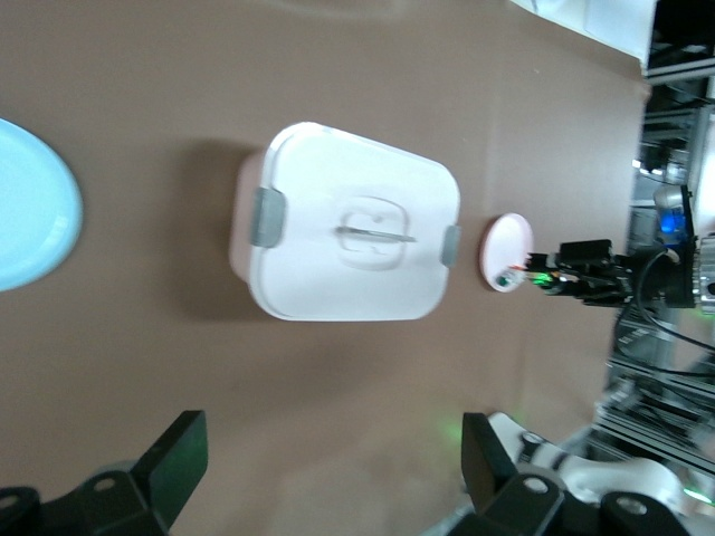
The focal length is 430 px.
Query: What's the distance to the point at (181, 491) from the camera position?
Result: 5.1 inches
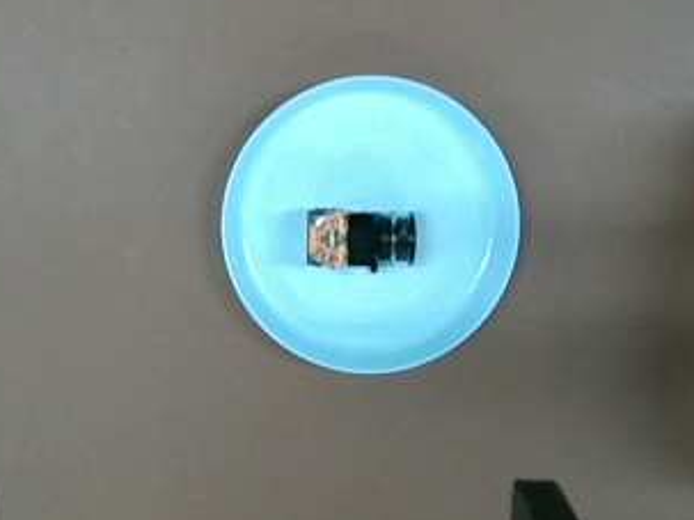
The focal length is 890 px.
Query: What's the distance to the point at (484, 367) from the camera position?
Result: 23.2 inches
